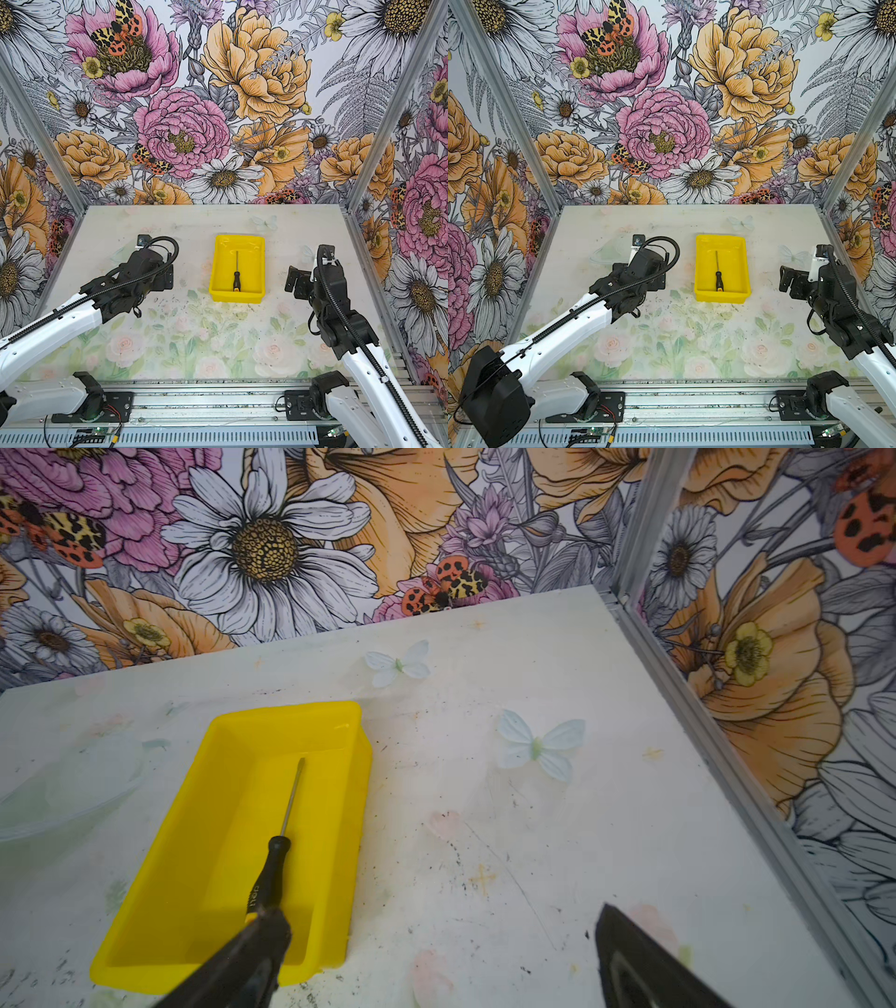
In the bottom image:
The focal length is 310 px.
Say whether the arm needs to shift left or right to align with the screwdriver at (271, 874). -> left
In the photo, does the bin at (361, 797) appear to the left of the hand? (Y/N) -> Y.
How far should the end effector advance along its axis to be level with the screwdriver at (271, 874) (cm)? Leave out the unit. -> 16
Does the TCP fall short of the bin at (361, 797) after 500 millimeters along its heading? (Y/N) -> N.
